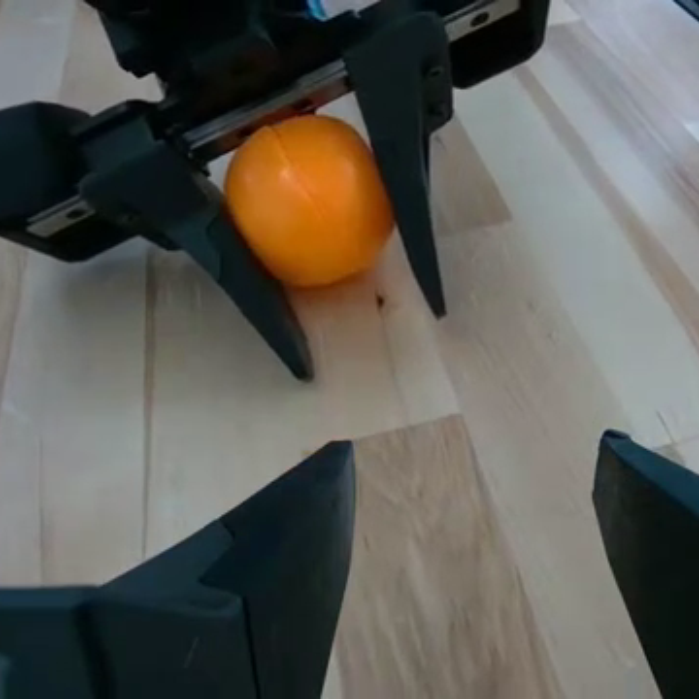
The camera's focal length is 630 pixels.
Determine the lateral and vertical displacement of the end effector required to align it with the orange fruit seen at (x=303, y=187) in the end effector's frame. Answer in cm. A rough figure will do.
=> Go 4 centimetres to the left and 4 centimetres up.
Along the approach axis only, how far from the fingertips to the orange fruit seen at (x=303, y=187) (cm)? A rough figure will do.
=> Roughly 8 centimetres.
